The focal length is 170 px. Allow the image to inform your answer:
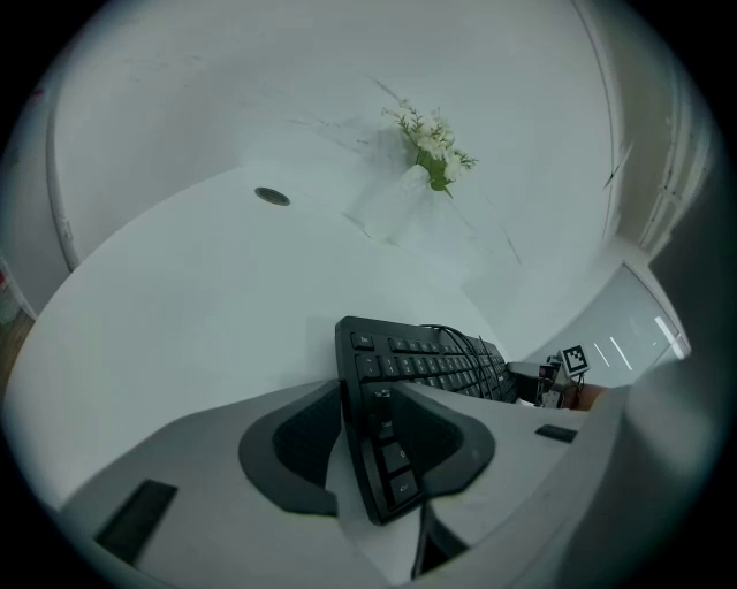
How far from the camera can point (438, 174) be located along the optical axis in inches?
12.38

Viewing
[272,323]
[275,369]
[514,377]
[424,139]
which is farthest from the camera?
[514,377]

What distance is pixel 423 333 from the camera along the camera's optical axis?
168mm

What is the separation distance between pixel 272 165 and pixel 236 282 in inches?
13.62

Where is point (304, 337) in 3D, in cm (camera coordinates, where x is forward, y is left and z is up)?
(14.1, 5.6, -3.8)

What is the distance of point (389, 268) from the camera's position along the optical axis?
355mm

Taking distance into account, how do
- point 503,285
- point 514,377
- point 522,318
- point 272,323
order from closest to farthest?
point 272,323
point 514,377
point 503,285
point 522,318

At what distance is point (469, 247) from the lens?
61.1 cm

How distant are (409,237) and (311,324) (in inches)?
18.18

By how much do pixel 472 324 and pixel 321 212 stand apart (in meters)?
0.502

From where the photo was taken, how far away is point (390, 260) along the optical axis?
39.7 centimetres

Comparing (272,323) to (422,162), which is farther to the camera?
(422,162)

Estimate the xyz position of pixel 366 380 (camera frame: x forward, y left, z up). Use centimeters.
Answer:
(11.8, 0.2, -6.3)

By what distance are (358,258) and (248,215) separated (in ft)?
0.608

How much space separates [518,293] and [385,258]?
120.4cm

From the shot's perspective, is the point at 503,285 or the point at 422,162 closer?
the point at 422,162

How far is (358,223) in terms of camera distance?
444mm

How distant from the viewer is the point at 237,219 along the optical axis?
7.06 inches

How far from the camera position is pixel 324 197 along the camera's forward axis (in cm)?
39.0

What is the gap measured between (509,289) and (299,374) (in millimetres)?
1246

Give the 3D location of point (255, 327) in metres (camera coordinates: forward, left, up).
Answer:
(0.119, 0.088, -0.026)

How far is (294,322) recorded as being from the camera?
14.4 centimetres

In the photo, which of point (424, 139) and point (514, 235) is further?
point (514, 235)
